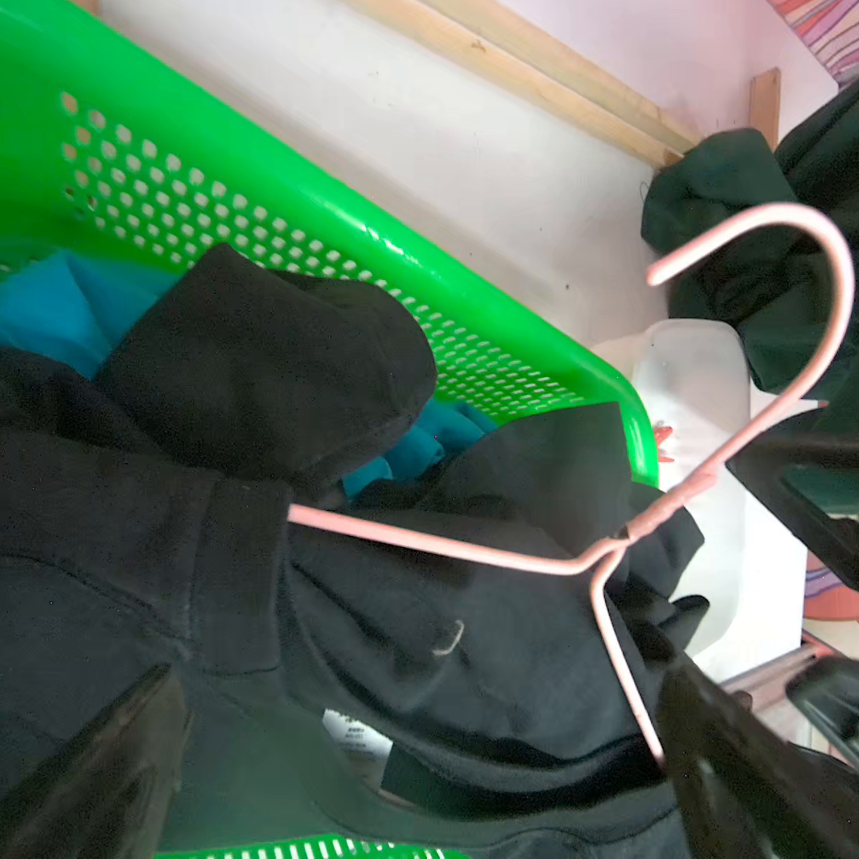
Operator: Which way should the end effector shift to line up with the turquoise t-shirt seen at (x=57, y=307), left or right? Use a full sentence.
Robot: Relative to the gripper, the turquoise t-shirt seen at (x=57, y=307) is on the left.
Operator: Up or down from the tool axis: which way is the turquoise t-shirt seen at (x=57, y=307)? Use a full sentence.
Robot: To aim directly at the turquoise t-shirt seen at (x=57, y=307), the end effector must shift, in its own frame, up.
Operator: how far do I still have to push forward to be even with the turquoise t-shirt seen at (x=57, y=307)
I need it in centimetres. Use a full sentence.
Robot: In the gripper's forward direction, the gap from the tips to the turquoise t-shirt seen at (x=57, y=307) measures 8.5 centimetres.
